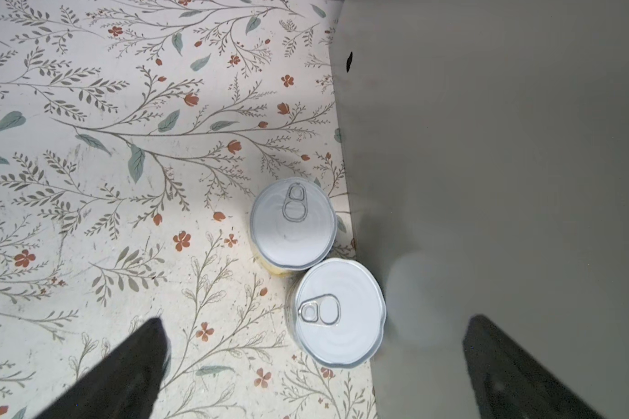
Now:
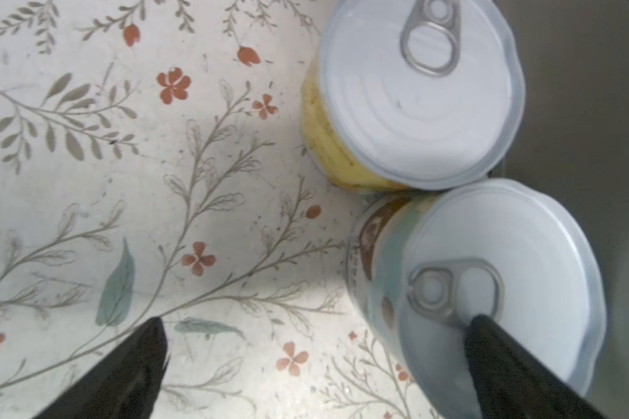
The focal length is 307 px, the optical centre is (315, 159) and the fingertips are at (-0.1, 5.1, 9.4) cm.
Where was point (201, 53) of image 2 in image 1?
[194, 220]
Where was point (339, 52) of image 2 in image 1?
[257, 219]
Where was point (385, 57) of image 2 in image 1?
[277, 218]
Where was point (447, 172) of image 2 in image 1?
[308, 260]
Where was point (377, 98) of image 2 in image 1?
[275, 236]
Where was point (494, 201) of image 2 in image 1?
[331, 267]
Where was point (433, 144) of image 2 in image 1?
[301, 250]
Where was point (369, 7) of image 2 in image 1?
[267, 199]
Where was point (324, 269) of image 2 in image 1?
[273, 322]
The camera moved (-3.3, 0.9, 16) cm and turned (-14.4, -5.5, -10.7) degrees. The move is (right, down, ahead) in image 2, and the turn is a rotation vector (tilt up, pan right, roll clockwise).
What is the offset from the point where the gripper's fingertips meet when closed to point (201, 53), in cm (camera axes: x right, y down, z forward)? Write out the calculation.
In image 1: (194, 220)
Lens distortion: small, but non-square pixels can throw off triangulation
Estimated depth ≈ 15.5 cm
Right of the camera ≈ -5.8 cm
Down from the camera ≈ -5.0 cm
From the fingertips = (right, down, depth) - fingertips = (-5.8, -5.0, 15.5) - (-0.1, 5.1, 9.4) = (-5.7, -10.1, 6.1) cm
If I closed now, would that point be between the fingertips? no
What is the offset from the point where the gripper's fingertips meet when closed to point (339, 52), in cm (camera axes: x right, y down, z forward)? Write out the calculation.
In image 1: (257, 219)
Lens distortion: small, but non-square pixels can throw off triangulation
Estimated depth ≈ 10.3 cm
Right of the camera ≈ 0.8 cm
Down from the camera ≈ -3.4 cm
From the fingertips = (right, down, depth) - fingertips = (0.8, -3.4, 10.3) - (-0.1, 5.1, 9.4) = (0.9, -8.5, 0.9) cm
If I closed now, would that point be between the fingertips? no
